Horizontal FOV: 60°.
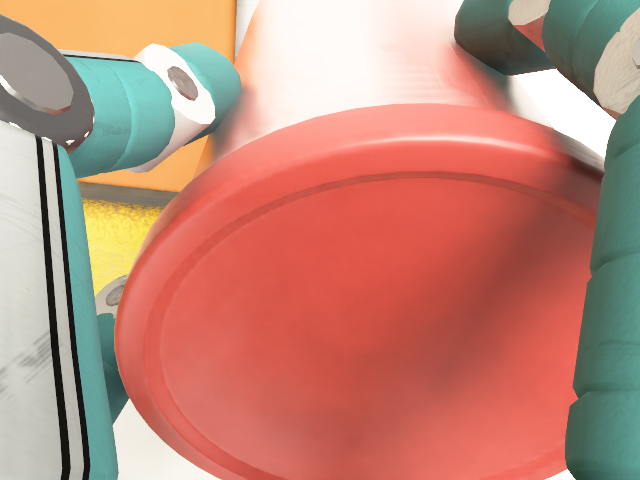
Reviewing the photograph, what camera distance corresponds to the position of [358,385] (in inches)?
3.87

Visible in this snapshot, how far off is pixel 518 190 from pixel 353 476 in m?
0.07

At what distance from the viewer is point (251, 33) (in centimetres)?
15.4

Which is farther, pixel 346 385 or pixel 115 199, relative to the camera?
pixel 115 199

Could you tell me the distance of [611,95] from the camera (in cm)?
6.2

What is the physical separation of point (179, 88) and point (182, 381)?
50mm

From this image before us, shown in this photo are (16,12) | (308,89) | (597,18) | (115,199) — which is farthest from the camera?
(115,199)

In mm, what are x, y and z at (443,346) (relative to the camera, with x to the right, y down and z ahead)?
(20, 18, 92)

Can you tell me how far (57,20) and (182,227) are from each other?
0.789ft

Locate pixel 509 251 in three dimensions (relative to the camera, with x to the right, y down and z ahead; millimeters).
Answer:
(27, 2, 79)

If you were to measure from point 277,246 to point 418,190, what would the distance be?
2.1 centimetres

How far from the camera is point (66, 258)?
54 millimetres

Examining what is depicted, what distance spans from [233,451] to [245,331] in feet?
0.12

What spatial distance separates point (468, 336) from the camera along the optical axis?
0.09 metres

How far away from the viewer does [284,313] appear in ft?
0.29

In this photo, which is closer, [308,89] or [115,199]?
[308,89]

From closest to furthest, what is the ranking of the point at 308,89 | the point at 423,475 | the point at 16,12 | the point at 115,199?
1. the point at 308,89
2. the point at 423,475
3. the point at 16,12
4. the point at 115,199

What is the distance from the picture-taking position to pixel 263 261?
0.08 m

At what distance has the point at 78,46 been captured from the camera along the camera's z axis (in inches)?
10.72

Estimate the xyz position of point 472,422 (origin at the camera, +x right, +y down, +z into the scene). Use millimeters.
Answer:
(29, 34, 105)

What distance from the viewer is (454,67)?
9.7 cm

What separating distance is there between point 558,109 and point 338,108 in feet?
0.85

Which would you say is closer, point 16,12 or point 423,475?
point 423,475
